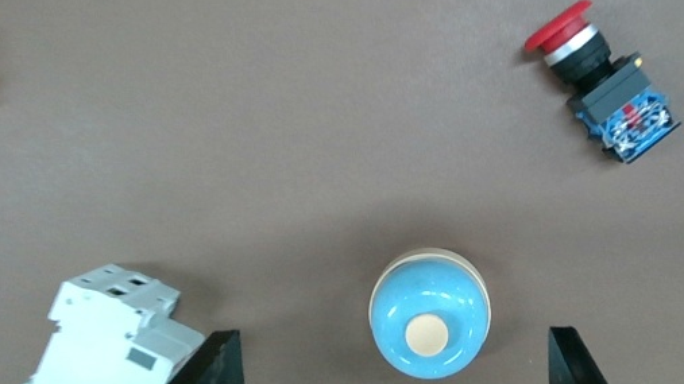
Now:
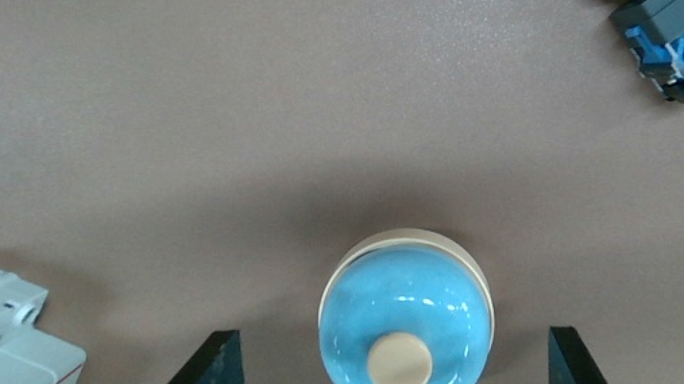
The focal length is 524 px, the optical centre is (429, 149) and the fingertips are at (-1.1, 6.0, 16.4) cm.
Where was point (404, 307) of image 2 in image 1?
[428, 298]
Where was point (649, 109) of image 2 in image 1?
[596, 165]
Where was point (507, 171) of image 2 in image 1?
[499, 207]
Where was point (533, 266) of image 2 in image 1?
[518, 273]
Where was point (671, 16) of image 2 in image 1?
[601, 107]
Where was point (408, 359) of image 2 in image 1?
[432, 332]
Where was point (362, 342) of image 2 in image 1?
[400, 323]
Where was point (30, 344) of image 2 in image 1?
[171, 328]
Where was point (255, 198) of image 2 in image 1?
[325, 226]
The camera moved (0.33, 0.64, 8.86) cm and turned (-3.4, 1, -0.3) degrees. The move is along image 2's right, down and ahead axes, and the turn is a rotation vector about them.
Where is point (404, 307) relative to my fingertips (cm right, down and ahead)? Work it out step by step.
Same point in image 1: (428, 298)
Lens distortion: small
Without the rotation = (428, 298) rotated by (3.4, -1, 0.3) degrees = (418, 265)
Parallax in y = 265 − 307 = -42 px
Pixels from centre = 265 − 149 = 116 px
Depth = (focal length × move down − pixels from centre × move ahead) ÷ parallax = (524 × 0.64 − 116 × 8.86) ÷ (-42) = (335.36 − 1027.76) ÷ (-42) = -692.4 ÷ (-42) = 16.5 cm
Right of the camera = (x − centre x) × depth ÷ focal length = (404 − 429) × 16.5 ÷ 524 = -0.8 cm
Down from the camera = (y − centre y) × depth ÷ focal length = (307 − 149) × 16.5 ÷ 524 = 5.0 cm
Offset = (right, down, depth) − fingertips = (-0.8, 5.0, 16.5) − (-1.1, 6.0, 16.4) = (0.3, -1.0, 0.1) cm
Between the fingers? yes
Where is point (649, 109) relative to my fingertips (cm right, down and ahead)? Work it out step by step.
Same point in image 1: (596, 165)
Lens distortion: small
Without the rotation = (596, 165) rotated by (3.4, -1, 0.3) degrees = (586, 135)
Parallax in x = 586 − 649 = -63 px
Pixels from centre = 586 − 429 = 157 px
Depth = (focal length × move right − pixels from centre × move ahead) ÷ parallax = (524 × 0.33 − 157 × 8.86) ÷ (-63) = (172.92 − 1391.02) ÷ (-63) = -1218.1 ÷ (-63) = 19.3 cm
Right of the camera = (x − centre x) × depth ÷ focal length = (649 − 429) × 19.3 ÷ 524 = 8.1 cm
Down from the camera = (y − centre y) × depth ÷ focal length = (109 − 149) × 19.3 ÷ 524 = -1.5 cm
Offset = (right, down, depth) − fingertips = (8.1, -1.5, 19.3) − (-1.1, 6.0, 16.4) = (9.2, -7.5, 2.9) cm
Between the fingers? no
